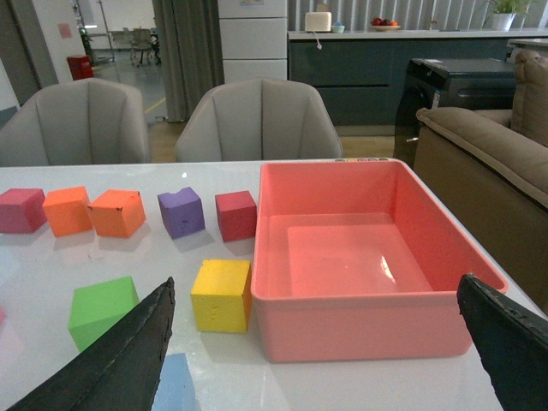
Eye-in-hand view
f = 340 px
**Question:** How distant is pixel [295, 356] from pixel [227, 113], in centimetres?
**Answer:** approx 83.8 centimetres

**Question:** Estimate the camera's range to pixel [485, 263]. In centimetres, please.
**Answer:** The depth is 35.0 centimetres.

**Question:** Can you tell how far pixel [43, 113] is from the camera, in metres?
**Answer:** Roughly 1.048 metres from the viewpoint.

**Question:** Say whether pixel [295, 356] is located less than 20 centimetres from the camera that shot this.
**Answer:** no

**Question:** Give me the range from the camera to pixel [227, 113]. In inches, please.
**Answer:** Depth: 41.2 inches.

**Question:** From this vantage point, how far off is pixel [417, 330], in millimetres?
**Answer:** It's about 343 millimetres away.

